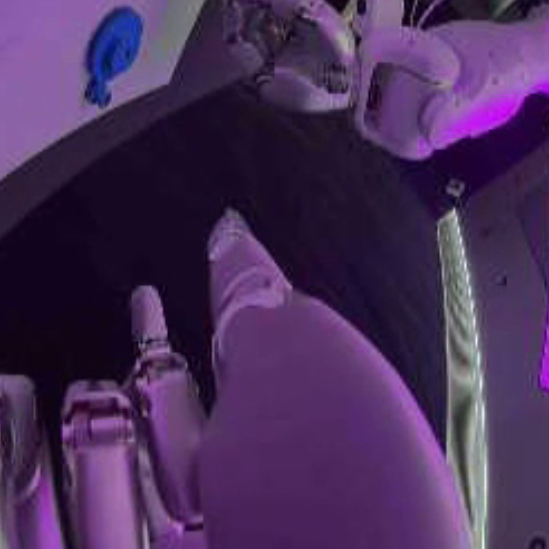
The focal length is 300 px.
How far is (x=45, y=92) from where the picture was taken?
7.45 inches

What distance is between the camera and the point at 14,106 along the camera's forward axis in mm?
164

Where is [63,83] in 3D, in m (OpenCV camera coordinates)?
(-0.171, -0.141, 0.204)

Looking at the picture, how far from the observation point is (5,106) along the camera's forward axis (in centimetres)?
15.4

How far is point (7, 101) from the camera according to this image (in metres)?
0.154

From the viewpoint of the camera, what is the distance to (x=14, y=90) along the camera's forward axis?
15.5 centimetres

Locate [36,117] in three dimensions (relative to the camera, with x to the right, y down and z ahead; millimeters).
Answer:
(-191, -118, 195)

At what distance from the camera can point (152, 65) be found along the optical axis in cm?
32.6

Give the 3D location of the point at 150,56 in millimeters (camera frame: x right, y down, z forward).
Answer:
(-134, -210, 307)

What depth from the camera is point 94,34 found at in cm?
20.1

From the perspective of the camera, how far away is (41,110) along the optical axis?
0.642 feet

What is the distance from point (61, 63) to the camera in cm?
18.7
